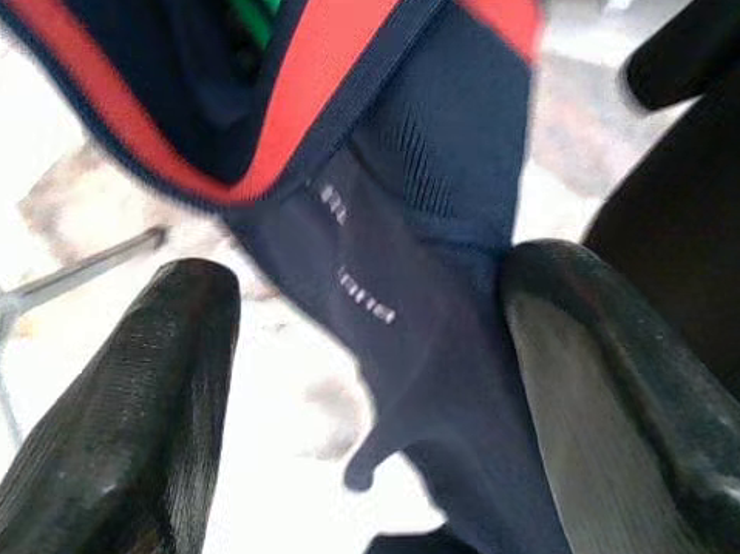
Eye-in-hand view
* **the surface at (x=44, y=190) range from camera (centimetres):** 87.3
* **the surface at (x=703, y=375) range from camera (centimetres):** 6.7
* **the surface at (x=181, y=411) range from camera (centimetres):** 6.3
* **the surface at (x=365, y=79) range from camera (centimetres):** 9.1
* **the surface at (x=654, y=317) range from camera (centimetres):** 7.4
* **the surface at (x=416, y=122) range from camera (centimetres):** 9.8
